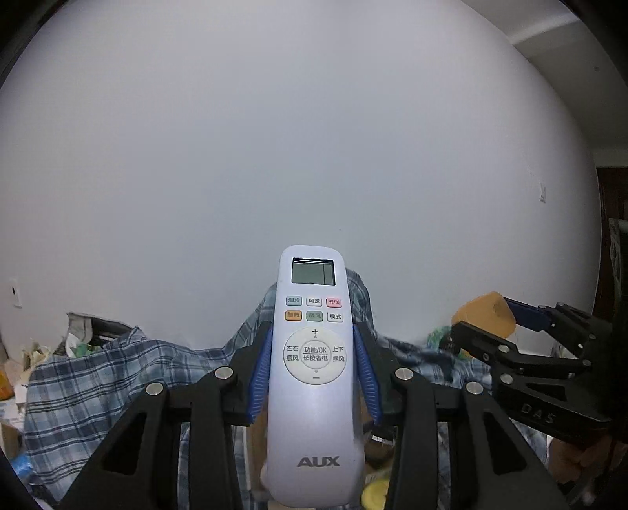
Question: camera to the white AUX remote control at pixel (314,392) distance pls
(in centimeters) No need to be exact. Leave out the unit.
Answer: 9

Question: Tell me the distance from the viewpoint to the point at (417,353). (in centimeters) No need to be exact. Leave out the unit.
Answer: 42

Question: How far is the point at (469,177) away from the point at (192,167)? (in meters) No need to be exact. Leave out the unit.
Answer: 0.73

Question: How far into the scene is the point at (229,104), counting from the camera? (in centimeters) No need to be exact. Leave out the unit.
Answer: 41

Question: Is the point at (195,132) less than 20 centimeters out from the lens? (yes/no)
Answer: No.

